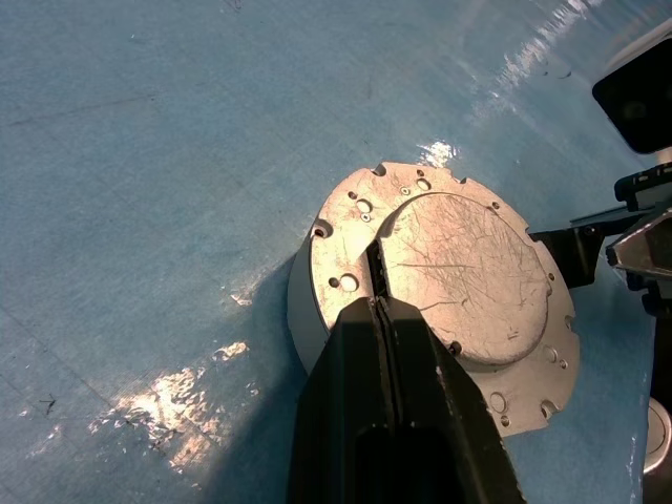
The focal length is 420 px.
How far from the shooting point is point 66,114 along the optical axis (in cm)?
14.3

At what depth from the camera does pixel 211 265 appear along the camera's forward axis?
5.40 inches

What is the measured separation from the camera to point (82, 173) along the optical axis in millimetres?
134

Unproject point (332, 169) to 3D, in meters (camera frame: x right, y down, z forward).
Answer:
(-0.002, -0.038, 0.181)

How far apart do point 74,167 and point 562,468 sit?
20.4 cm

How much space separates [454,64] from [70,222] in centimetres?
25.0

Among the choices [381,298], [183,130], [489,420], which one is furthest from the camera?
[183,130]

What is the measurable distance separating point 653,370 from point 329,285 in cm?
20.0

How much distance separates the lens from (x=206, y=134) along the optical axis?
0.16 metres

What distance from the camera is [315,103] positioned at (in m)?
0.20

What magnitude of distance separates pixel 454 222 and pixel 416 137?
0.11 m

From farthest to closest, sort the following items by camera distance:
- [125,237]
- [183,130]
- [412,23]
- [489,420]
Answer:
[412,23] → [183,130] → [125,237] → [489,420]

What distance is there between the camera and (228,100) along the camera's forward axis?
176 millimetres

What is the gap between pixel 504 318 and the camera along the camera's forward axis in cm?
11.5

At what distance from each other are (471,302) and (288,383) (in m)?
0.06

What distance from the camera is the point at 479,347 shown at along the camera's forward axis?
0.11 metres

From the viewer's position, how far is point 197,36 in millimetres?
188

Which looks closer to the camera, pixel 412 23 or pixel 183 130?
pixel 183 130

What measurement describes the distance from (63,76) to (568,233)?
21.0 centimetres

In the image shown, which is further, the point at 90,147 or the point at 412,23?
the point at 412,23

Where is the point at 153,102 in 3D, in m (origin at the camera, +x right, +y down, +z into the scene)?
(-0.071, -0.060, 0.160)

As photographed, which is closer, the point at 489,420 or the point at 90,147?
the point at 489,420

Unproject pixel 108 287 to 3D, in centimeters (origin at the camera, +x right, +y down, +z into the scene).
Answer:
(-6.7, 0.9, 12.0)
